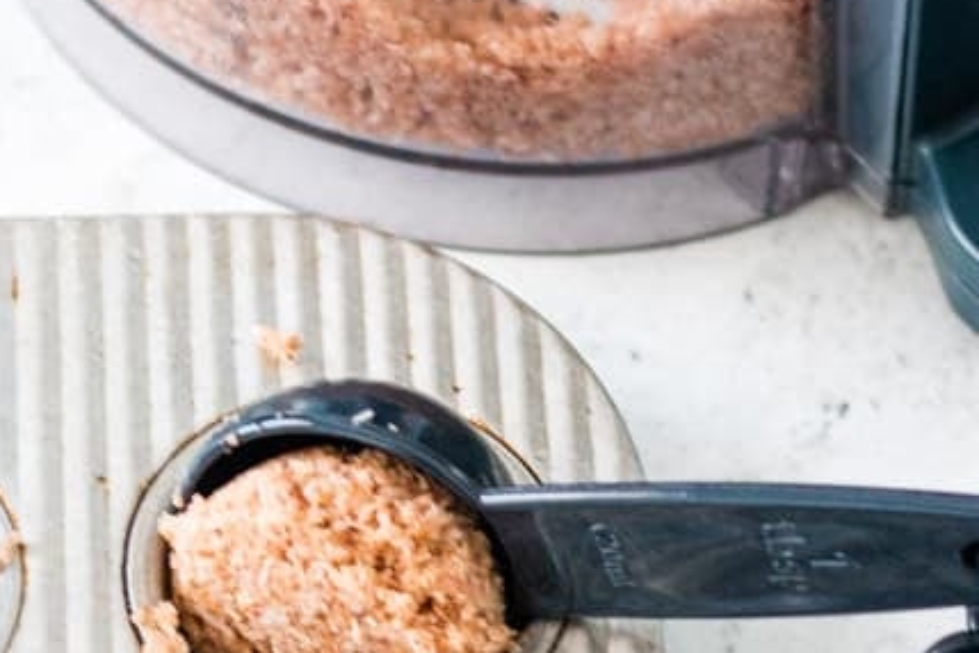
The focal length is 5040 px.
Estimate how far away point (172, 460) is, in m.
0.543
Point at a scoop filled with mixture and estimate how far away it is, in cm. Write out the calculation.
Location: (341, 590)
Edge pixels: (163, 535), (514, 645)
Span in the image = sqrt((514 - 163)^2 + (645 - 535)^2) = 368 px
Real span: about 3.9 cm
Distance = focal length * real span / span in the image = 5040 * 3.9 / 368 = 53.4 cm
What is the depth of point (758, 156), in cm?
58.5
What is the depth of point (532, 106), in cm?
57.1
